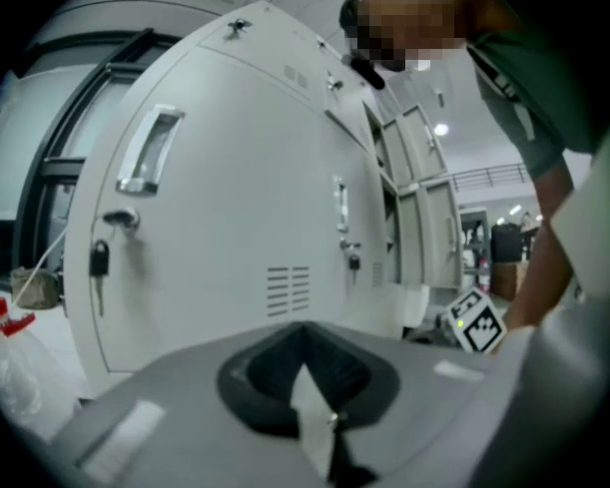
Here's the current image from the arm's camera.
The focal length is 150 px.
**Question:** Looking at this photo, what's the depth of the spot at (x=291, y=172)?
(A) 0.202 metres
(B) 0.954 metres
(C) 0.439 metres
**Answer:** A

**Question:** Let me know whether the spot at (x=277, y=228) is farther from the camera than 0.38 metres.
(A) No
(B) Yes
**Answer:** A

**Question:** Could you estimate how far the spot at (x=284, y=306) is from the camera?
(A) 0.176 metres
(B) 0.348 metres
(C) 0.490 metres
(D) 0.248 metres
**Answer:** A

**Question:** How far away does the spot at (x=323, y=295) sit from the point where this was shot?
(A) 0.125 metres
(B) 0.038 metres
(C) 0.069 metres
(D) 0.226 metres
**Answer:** D

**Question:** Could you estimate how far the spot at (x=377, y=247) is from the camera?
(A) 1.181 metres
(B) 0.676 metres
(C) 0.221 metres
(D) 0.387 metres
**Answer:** D

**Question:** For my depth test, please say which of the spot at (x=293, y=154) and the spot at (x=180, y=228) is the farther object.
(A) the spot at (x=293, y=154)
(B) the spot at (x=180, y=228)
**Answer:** A

